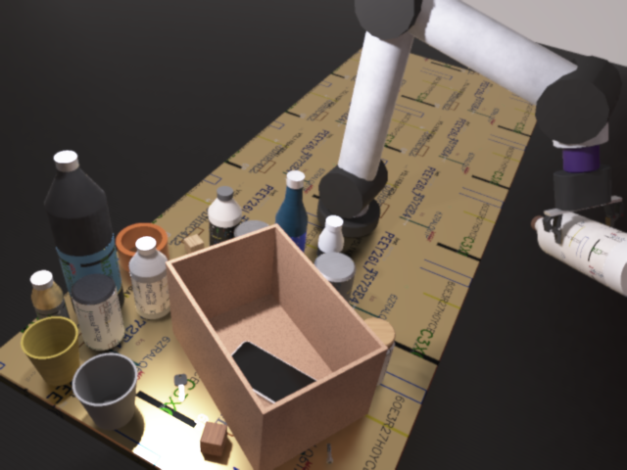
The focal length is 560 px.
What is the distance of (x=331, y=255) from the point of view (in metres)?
0.991

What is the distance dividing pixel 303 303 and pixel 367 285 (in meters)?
0.198

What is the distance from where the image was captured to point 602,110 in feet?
2.731

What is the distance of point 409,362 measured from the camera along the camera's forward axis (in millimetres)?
967

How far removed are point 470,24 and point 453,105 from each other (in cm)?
86.3

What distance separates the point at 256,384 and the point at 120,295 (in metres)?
0.295

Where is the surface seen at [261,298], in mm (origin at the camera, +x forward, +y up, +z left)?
(1041, -118, 98)

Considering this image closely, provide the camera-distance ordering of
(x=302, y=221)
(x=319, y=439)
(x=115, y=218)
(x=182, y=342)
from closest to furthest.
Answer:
(x=319, y=439)
(x=182, y=342)
(x=302, y=221)
(x=115, y=218)

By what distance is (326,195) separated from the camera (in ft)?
3.833

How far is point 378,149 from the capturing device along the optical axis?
3.580 ft

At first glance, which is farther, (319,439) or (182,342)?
(182,342)

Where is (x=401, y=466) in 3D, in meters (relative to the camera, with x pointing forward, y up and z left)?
(1.749, -0.729, -0.276)

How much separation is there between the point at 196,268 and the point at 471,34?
0.572 m

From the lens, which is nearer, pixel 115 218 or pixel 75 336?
pixel 75 336

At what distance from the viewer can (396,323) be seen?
1031 mm

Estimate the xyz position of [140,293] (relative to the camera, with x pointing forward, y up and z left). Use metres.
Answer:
(0.940, -0.099, 0.293)

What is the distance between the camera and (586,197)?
920 millimetres

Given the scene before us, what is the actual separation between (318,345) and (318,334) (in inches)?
0.97

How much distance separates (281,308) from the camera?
1.026 m

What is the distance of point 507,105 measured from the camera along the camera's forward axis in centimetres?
175.0

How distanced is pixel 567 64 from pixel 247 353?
0.694 meters

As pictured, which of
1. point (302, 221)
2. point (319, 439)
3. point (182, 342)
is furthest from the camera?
point (302, 221)

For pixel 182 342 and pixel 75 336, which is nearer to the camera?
pixel 75 336
